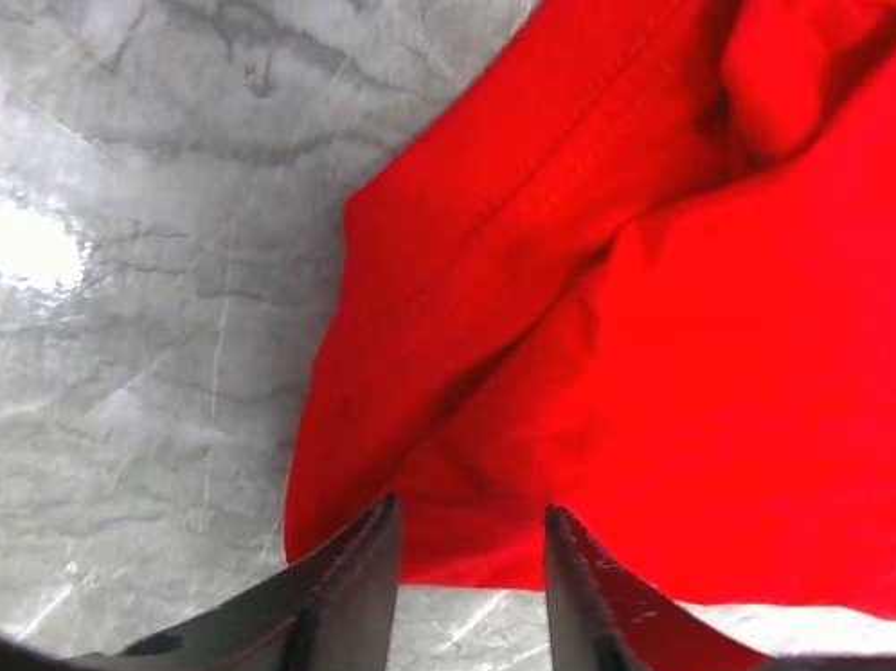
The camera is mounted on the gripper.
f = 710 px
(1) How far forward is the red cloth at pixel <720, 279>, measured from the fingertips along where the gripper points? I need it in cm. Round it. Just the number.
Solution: 4
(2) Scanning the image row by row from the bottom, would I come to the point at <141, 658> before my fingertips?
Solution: Yes.
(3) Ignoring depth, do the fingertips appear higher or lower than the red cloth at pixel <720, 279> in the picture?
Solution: Lower.
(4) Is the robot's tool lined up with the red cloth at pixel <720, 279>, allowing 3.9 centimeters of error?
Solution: No.
